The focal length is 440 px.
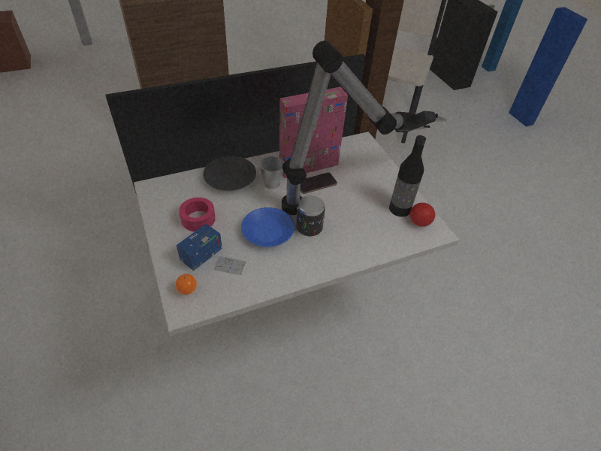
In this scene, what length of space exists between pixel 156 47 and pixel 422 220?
1.72 m

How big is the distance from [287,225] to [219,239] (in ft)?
0.76

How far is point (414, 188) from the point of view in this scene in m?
1.43

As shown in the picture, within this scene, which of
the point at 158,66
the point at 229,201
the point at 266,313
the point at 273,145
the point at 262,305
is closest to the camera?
the point at 262,305

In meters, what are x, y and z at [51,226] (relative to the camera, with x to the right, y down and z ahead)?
(-1.344, 0.006, 2.388)

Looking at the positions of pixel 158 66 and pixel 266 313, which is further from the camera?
pixel 158 66

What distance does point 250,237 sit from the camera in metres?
1.41

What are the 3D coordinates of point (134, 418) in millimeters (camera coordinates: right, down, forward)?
(-654, 757, 1739)

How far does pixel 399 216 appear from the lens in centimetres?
152.0

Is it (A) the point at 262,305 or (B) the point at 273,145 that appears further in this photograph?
(B) the point at 273,145

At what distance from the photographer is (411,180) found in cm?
140.0

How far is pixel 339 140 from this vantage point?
1602 millimetres

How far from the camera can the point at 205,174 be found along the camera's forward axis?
1.59m

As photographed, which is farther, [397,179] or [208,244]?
[397,179]

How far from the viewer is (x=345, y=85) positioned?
1.20 m

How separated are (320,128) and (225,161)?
1.254 feet

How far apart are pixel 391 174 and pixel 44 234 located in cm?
184.6

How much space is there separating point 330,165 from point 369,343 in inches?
33.53

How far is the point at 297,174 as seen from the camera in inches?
54.06

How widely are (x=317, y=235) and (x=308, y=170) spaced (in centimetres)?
31.2

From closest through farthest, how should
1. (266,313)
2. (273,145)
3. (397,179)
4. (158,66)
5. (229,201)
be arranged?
(397,179), (229,201), (273,145), (266,313), (158,66)

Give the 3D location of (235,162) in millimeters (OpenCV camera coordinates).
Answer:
(-243, -235, 1656)

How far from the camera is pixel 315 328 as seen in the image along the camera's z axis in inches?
80.43
